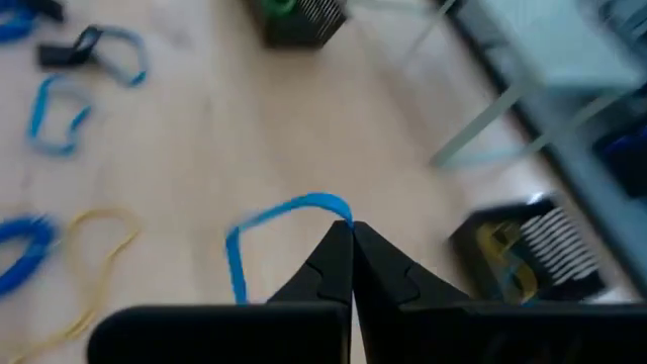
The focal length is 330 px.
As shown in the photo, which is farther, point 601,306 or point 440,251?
point 440,251

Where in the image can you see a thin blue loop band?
[315, 200]

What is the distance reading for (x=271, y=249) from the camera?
0.281 meters

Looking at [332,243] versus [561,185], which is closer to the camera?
[332,243]

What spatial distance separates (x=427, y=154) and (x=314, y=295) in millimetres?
387

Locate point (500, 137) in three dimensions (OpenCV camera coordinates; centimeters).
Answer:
(27.5, -6.6, 50.3)

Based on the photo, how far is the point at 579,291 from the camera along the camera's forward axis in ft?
1.145

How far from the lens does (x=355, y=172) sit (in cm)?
35.8

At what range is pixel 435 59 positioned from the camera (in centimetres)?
53.9

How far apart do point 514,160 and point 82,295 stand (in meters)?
0.530

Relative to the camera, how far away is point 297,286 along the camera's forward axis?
0.064 m

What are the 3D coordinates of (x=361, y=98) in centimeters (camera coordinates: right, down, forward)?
(5.0, -10.5, 42.2)

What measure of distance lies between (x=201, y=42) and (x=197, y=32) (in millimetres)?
16

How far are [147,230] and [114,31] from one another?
216 mm

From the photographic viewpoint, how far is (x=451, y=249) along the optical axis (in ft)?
1.158

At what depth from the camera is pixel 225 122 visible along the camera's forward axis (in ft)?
1.071

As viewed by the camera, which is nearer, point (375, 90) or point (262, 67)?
point (262, 67)

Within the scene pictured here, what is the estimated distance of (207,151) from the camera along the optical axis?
0.304 metres
